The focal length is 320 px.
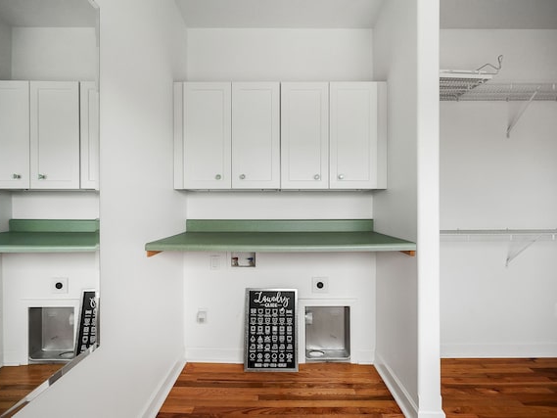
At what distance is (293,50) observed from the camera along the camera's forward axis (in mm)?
2515

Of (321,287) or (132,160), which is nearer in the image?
(132,160)

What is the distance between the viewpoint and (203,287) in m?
2.51

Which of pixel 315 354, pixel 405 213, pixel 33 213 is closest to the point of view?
pixel 33 213

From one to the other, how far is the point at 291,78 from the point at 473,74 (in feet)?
4.09

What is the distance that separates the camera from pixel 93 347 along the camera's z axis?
1204 millimetres

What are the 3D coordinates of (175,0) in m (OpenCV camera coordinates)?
(-0.70, -1.41, 2.18)

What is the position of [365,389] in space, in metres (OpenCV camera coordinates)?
(0.57, 1.18, 2.12)

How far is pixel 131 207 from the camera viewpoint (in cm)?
156

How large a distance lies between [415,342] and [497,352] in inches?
51.4

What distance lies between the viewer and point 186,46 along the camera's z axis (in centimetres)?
250

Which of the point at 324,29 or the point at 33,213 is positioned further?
the point at 324,29

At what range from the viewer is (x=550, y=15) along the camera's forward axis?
2.40 metres

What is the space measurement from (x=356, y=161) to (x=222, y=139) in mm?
934

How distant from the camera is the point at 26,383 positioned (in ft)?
2.89

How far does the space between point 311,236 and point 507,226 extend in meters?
1.60

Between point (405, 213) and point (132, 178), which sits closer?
point (132, 178)

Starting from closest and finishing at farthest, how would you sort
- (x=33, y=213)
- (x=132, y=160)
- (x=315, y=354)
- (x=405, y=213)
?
1. (x=33, y=213)
2. (x=132, y=160)
3. (x=405, y=213)
4. (x=315, y=354)

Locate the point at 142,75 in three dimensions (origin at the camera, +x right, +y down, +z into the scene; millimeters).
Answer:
(-716, -700, 1686)

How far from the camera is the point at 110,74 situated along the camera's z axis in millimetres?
1344

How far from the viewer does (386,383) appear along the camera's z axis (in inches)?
85.5

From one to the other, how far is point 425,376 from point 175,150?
6.70 ft

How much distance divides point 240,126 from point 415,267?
1.42 meters
